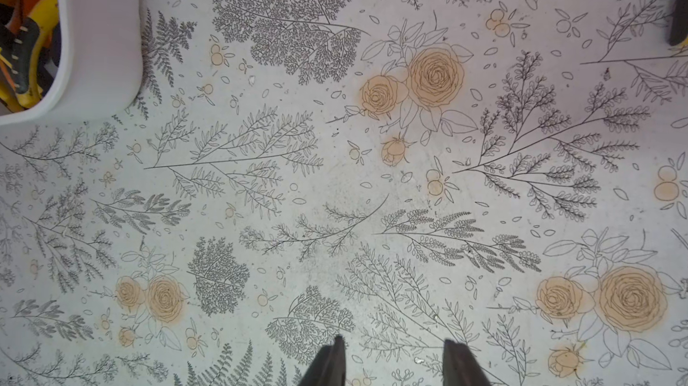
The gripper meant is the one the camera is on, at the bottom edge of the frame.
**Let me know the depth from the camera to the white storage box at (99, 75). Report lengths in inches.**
9.9 in

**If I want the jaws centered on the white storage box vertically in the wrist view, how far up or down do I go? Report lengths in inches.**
up by 1.8 in

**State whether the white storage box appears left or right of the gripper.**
left

